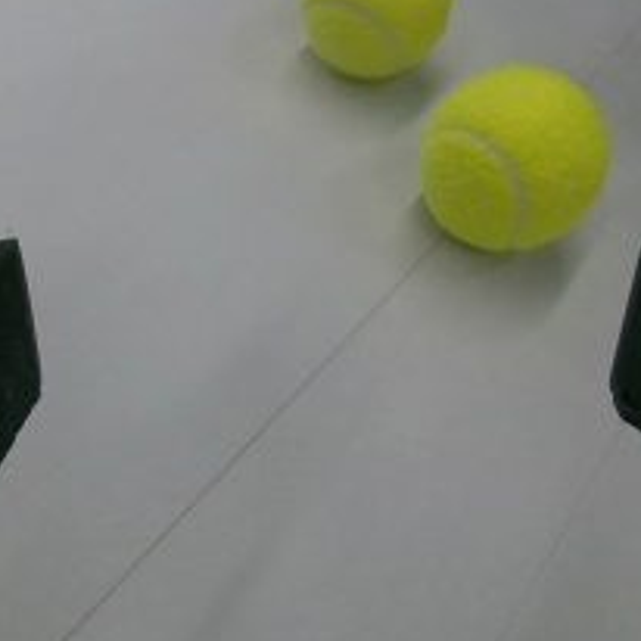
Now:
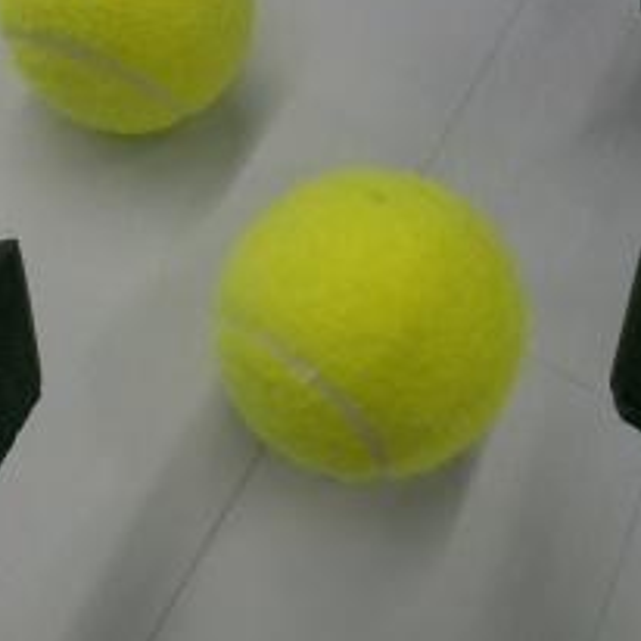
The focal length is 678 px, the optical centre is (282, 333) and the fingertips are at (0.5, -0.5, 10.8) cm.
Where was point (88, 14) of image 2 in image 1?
out of view
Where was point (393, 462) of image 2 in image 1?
[526, 208]
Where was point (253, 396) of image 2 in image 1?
[447, 168]
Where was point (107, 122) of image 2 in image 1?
[353, 64]
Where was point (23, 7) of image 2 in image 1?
out of view
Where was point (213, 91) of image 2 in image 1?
[423, 50]
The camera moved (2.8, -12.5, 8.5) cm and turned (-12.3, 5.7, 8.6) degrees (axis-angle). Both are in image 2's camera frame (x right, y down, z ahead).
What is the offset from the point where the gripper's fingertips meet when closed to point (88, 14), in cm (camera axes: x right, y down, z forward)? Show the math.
Match in image 1: out of view, so can't triangulate
Depth by eye ≈ 15.1 cm
Right of the camera = (x − centre x) × depth ÷ focal length = (88 − 282) × 15.1 ÷ 678 = -4.3 cm
Down from the camera = (y − centre y) × depth ÷ focal length = (14 − 333) × 15.1 ÷ 678 = -7.1 cm
Offset = (right, down, depth) − fingertips = (-4.3, -7.1, 15.1) − (0.5, -0.5, 10.8) = (-4.8, -6.6, 4.3) cm
If I closed now, would that point be between the fingertips? no
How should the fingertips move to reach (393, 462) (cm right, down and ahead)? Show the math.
Match in image 1: (526, 208)
Lens distortion: small
Without the rotation = (526, 208) rotated by (12.3, -5.7, -8.6) degrees = (433, 23)
Parallax in y = 23 − 462 = -439 px
Pixels from centre = 23 − 333 = -310 px
Depth = (focal length × move down − pixels from centre × move ahead) ÷ parallax = (678 × (-12.5) − (-310) × 8.5) ÷ (-439) = (-8475 − (-2635)) ÷ (-439) = -5840 ÷ (-439) = 13.3 cm
Right of the camera = (x − centre x) × depth ÷ focal length = (393 − 282) × 13.3 ÷ 678 = 2.2 cm
Down from the camera = (y − centre y) × depth ÷ focal length = (462 − 333) × 13.3 ÷ 678 = 2.5 cm
Offset = (right, down, depth) − fingertips = (2.2, 2.5, 13.3) − (0.5, -0.5, 10.8) = (1.7, 3.0, 2.5) cm
If I closed now, would that point be between the fingertips? no
